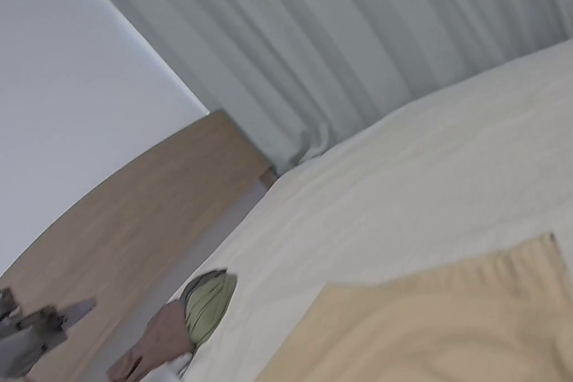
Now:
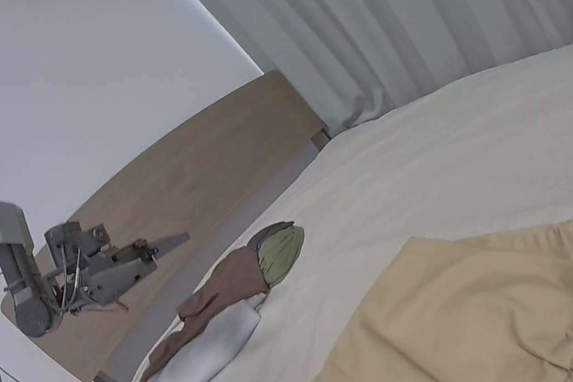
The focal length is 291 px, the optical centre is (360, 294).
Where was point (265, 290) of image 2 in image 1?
[191, 350]
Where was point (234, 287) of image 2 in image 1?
[159, 347]
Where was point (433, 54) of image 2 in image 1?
[375, 83]
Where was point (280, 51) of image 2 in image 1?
[225, 89]
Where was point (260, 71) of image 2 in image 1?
[205, 111]
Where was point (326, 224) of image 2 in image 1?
[258, 270]
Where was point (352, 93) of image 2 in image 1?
[298, 129]
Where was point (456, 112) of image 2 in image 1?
[396, 137]
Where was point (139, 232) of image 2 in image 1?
[77, 285]
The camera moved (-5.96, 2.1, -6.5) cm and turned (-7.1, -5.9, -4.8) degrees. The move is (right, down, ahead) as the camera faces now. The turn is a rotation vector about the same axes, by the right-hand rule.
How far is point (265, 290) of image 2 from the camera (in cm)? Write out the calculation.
In image 1: (191, 350)
Lens distortion: too large to triangulate
Depth ≈ 53.8 cm
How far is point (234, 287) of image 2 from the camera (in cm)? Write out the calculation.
In image 1: (159, 347)
Lens distortion: too large to triangulate
Depth ≈ 55.0 cm
